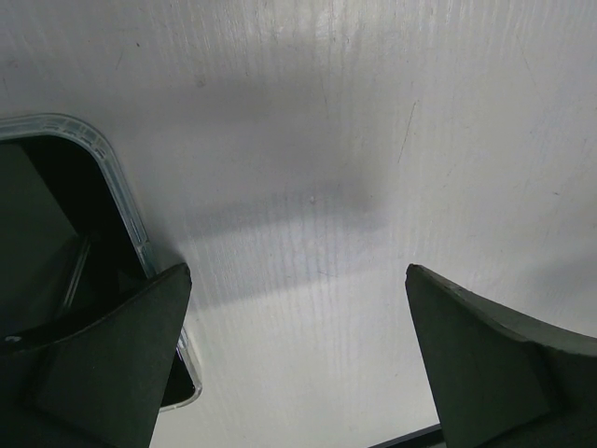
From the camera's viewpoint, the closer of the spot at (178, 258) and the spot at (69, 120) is the spot at (69, 120).
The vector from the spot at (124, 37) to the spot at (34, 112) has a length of 0.03 meters.
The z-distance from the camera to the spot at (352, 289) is 0.18 meters.
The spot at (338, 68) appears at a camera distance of 0.12 meters.
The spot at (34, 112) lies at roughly 0.11 meters from the camera.
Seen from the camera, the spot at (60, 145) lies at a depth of 0.10 meters.
